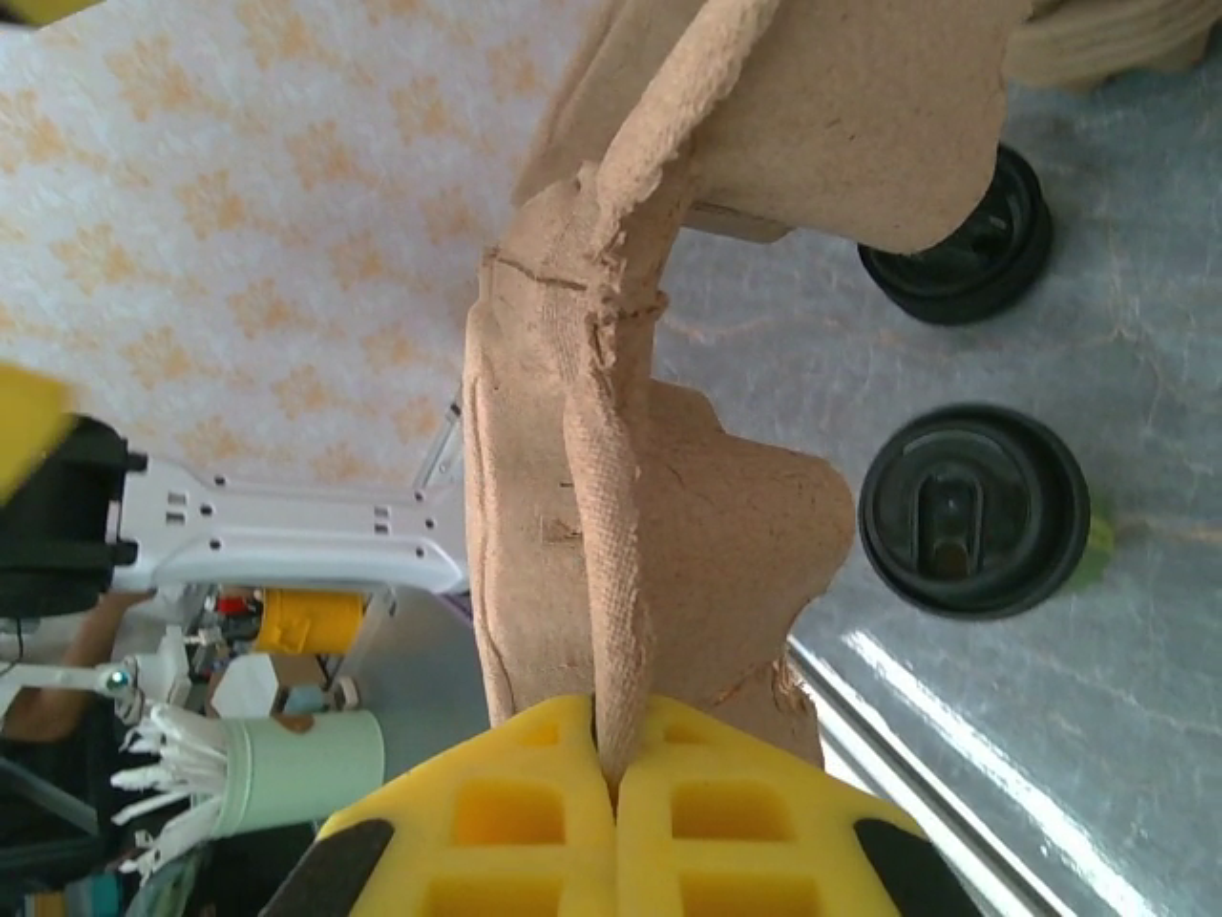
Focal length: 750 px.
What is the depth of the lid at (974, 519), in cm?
29.9
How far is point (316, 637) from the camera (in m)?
0.85
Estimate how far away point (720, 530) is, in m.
0.10
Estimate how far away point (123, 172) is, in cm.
55.4
